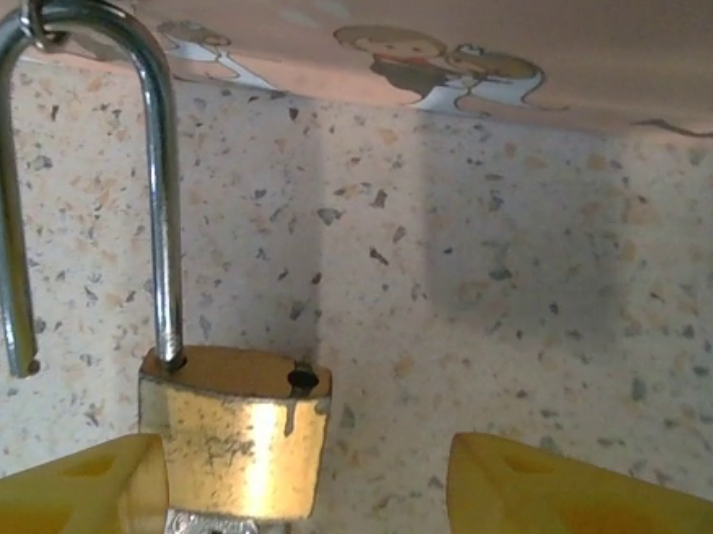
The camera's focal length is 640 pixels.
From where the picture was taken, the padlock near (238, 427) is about 97 mm away.
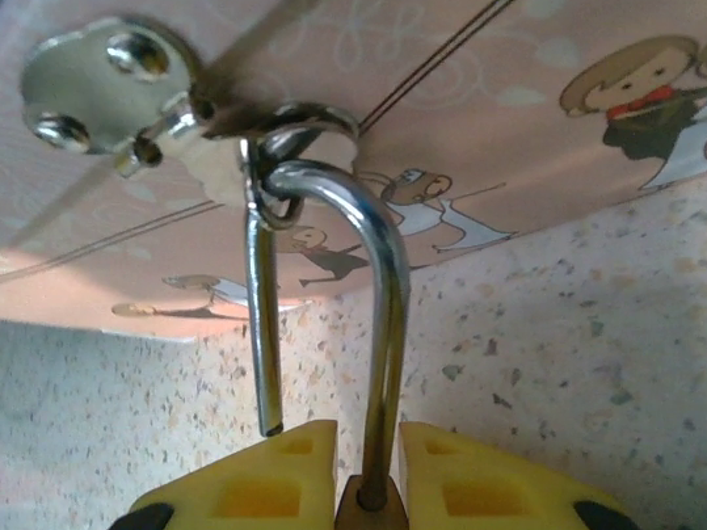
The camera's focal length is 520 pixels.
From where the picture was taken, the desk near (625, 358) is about 82 mm away.
